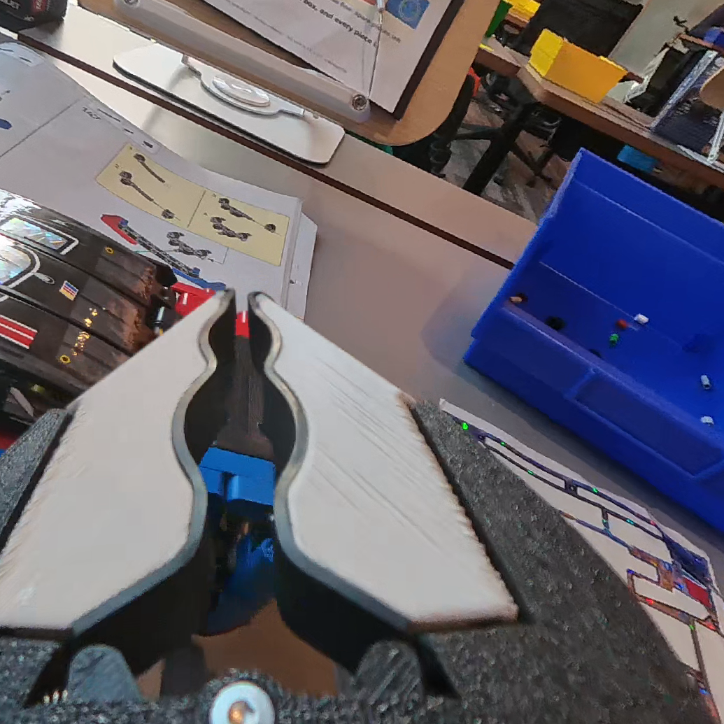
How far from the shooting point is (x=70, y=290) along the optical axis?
15.1 cm

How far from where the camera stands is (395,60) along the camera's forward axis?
18.28 inches

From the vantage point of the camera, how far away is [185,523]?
72 mm

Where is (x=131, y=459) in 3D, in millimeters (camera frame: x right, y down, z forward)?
(-36, 15, 80)

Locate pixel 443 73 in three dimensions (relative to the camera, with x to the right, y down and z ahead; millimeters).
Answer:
(58, -238, 483)

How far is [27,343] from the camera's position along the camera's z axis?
128 mm

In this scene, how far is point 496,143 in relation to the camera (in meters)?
2.004

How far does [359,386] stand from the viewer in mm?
104

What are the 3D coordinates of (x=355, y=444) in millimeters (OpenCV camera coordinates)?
(-3, 13, 90)

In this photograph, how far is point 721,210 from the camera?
6.452 feet

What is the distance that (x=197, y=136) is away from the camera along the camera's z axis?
0.449 metres

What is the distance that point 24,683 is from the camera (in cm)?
5.2
